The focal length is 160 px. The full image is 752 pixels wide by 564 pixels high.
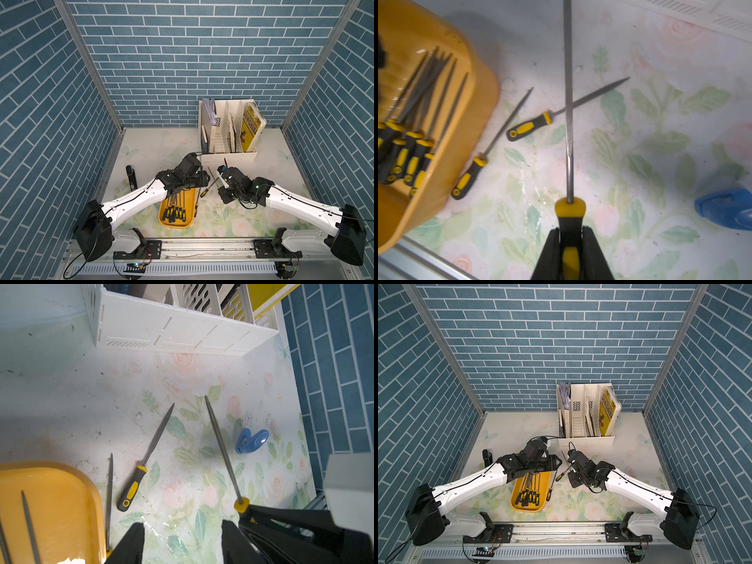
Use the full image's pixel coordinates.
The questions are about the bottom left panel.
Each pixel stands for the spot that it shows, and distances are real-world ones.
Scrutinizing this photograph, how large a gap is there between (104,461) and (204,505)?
0.188 m

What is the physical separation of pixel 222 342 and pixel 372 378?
48.0 centimetres

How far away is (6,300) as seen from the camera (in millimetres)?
187

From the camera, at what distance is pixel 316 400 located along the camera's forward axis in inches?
22.84

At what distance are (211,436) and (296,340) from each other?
1.785 feet

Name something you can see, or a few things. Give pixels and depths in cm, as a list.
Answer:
- tall white desk organiser [182,333]: 25.1 cm
- tray [57,502]: 17.9 cm

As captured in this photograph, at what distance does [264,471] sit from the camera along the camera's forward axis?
0.406m

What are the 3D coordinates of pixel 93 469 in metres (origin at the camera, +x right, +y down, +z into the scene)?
(-0.123, 0.056, 0.206)

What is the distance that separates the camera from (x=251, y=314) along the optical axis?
29.4cm

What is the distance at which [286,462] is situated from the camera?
18.50 inches

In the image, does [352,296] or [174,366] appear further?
[352,296]

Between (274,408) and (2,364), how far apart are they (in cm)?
54.3

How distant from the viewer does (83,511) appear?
0.190m

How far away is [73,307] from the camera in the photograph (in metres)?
0.223

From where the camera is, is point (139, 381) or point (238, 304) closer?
point (139, 381)

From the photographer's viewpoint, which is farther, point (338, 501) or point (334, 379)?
point (334, 379)

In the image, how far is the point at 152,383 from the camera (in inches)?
10.68

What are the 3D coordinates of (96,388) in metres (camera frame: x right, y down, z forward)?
(-0.126, -0.045, 0.223)
